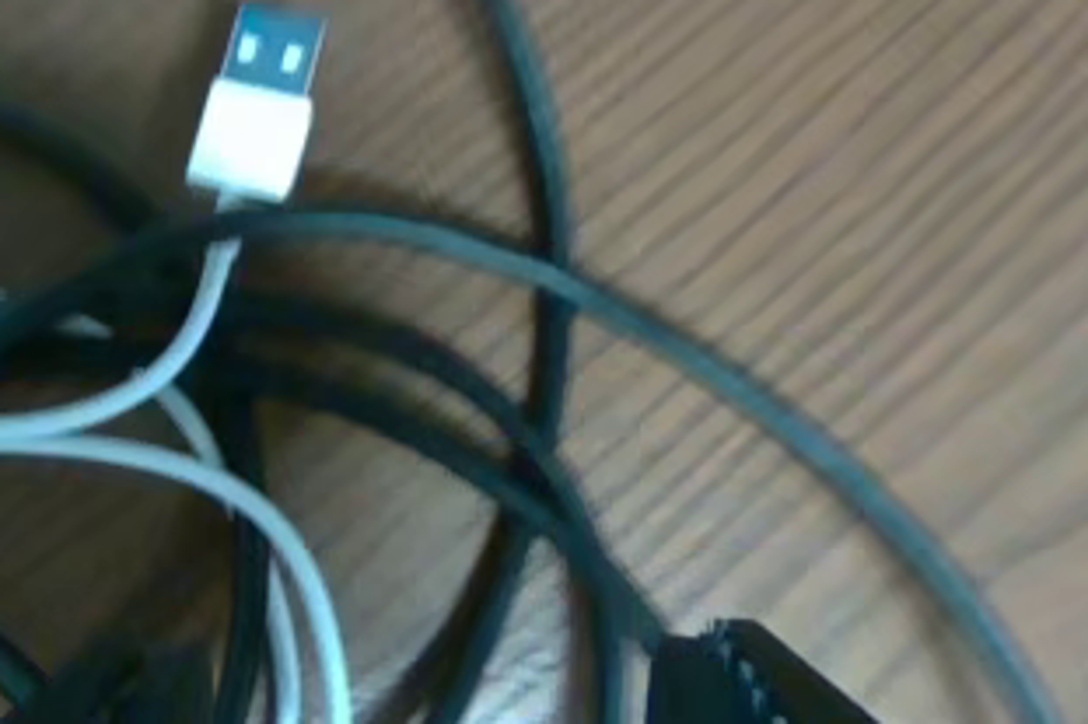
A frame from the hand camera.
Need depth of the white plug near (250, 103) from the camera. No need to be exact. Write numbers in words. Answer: Fifteen centimetres.
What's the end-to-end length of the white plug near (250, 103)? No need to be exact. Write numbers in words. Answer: Three centimetres.
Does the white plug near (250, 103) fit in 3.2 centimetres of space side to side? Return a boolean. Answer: True
